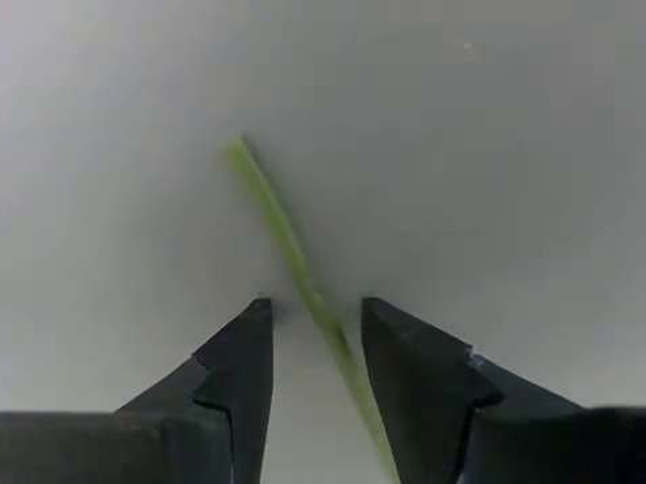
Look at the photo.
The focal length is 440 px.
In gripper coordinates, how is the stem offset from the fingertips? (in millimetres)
16 mm to the left, 40 mm up and 8 mm back
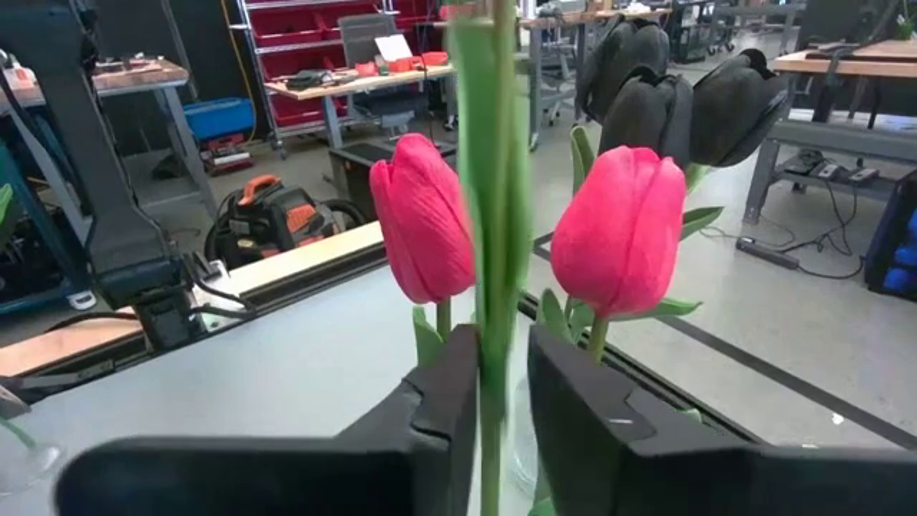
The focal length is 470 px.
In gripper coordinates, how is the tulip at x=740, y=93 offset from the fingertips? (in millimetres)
99 mm to the right, 54 mm up and 97 mm forward
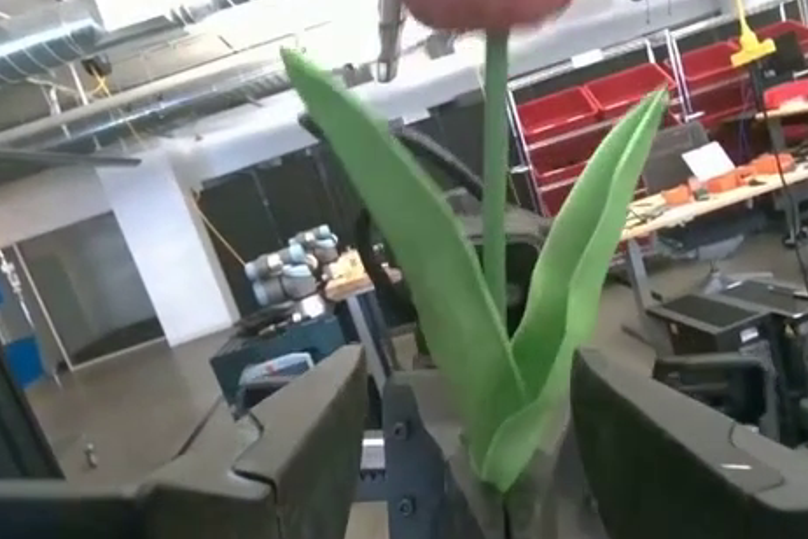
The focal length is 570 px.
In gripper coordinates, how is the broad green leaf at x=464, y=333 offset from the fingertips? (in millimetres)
2 mm to the left, 5 mm up and 3 mm forward
